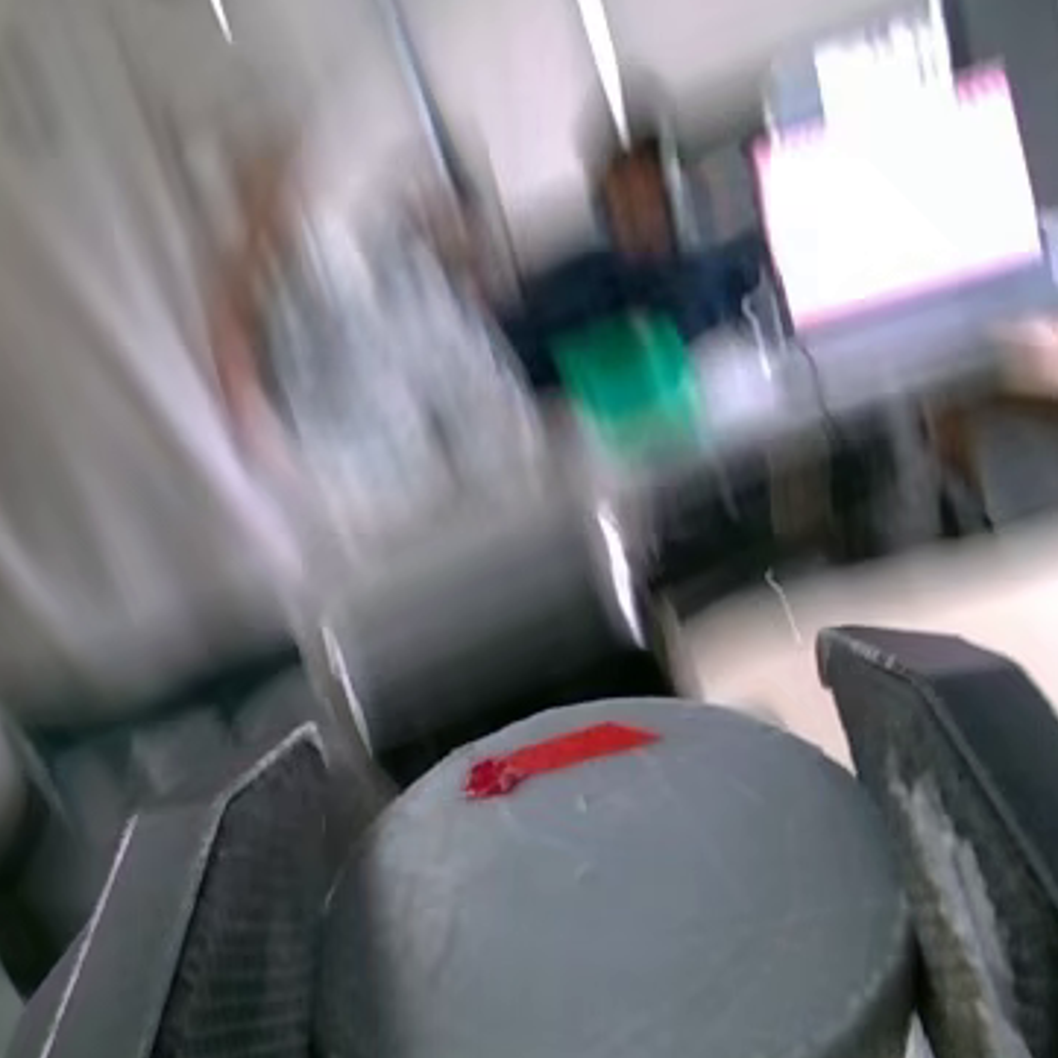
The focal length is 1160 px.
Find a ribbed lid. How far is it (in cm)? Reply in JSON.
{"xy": [616, 983], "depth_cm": 7.9}
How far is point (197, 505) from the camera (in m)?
1.115
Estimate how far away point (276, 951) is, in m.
0.085
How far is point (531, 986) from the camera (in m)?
0.080
